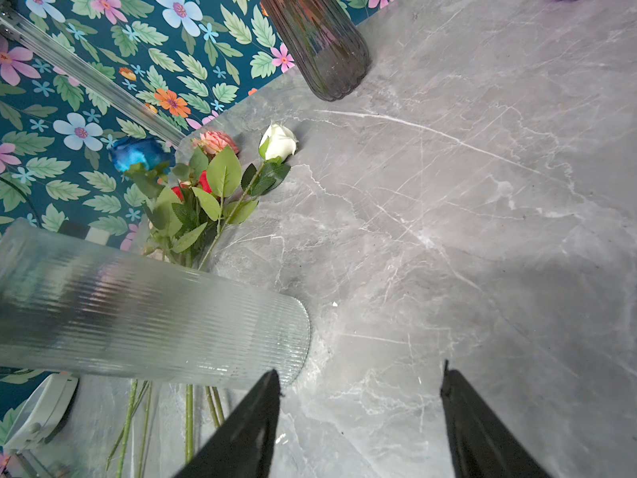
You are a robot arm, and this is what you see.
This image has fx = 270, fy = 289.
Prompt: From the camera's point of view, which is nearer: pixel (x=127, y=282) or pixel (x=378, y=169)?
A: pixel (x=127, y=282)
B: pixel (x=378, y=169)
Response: A

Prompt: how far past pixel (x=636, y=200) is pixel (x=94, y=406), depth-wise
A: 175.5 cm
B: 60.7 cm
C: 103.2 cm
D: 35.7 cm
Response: D

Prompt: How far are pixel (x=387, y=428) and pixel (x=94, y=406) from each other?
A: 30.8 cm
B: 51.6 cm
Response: B

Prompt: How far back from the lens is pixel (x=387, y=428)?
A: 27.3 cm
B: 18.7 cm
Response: B

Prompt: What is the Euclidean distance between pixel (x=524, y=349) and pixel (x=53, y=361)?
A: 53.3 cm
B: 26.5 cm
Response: B

